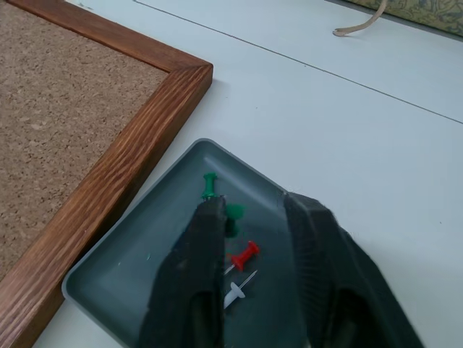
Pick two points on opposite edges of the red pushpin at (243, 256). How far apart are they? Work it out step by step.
True span ≈ 1.7 cm
Endpoints: (229, 272), (255, 244)
Span in the image = √((255 − 229)² + (272 − 244)²) = 38 px
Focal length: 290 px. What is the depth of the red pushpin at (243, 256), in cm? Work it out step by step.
Distance from the camera = focal length × true span ÷ span in the image = 290 × 1.7 ÷ 38 = 13.0 cm
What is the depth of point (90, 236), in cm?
11.4
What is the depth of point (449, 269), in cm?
13.8
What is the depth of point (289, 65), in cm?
19.6
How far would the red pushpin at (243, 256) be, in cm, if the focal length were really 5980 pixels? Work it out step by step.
Distance from the camera = focal length × true span ÷ span in the image = 5980 × 1.7 ÷ 38 = 267.5 cm
